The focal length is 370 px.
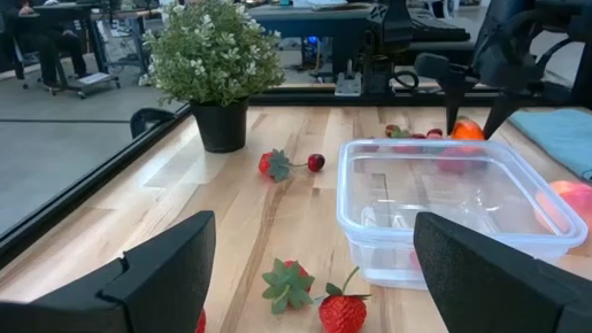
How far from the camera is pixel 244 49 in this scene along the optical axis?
0.468 m

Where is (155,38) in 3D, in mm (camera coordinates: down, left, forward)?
(-165, 181, 469)

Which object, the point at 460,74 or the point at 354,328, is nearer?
the point at 354,328

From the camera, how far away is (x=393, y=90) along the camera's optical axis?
70.9 centimetres

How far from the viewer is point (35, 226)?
0.377 m

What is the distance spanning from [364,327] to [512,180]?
198 millimetres

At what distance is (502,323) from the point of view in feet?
0.239

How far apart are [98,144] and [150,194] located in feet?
7.448

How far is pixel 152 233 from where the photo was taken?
0.380 metres

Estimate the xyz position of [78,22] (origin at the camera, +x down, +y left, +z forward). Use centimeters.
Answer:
(-135.1, 203.4, 336.6)

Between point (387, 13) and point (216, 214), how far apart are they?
44.6 cm

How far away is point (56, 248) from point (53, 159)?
227.3cm

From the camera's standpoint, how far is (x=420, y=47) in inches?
34.47

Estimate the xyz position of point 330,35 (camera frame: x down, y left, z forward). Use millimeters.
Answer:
(-318, -83, 898)

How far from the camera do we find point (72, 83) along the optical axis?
3.316 metres

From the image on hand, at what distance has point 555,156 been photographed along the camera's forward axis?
47.7cm

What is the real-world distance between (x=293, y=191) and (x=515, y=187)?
226mm

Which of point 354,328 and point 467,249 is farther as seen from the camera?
point 354,328

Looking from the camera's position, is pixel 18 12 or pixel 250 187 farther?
pixel 18 12

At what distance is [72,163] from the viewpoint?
7.118ft

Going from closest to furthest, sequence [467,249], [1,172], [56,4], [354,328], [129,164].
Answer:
[467,249] < [354,328] < [129,164] < [1,172] < [56,4]

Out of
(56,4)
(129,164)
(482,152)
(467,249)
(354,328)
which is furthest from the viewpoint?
(56,4)

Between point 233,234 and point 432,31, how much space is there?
719mm
